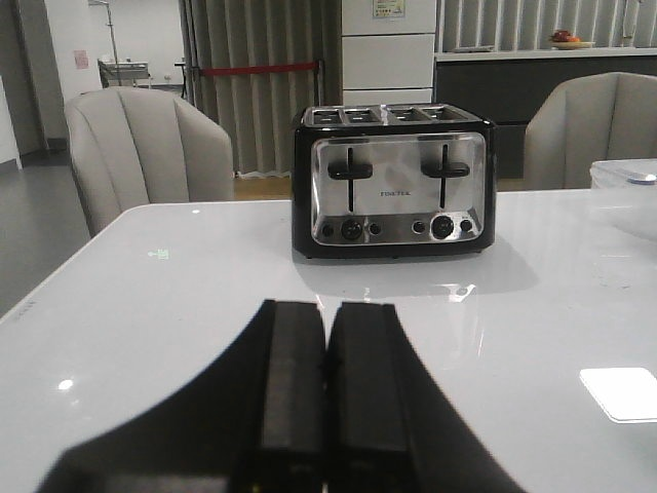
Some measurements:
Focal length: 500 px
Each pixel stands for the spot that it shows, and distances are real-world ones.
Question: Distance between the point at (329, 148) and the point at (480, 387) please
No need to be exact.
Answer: Around 32cm.

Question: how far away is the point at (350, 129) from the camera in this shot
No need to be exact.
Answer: I'd estimate 61cm.

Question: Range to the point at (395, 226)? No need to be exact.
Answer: About 63cm.

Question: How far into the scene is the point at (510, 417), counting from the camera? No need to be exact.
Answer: It's 37cm away.

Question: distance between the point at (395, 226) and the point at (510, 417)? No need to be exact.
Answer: I'd say 30cm.

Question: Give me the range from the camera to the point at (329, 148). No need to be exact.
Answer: It's roughly 61cm from the lens.

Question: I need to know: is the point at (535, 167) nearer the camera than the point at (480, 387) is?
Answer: No.

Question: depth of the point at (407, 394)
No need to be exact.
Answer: Depth: 8cm.

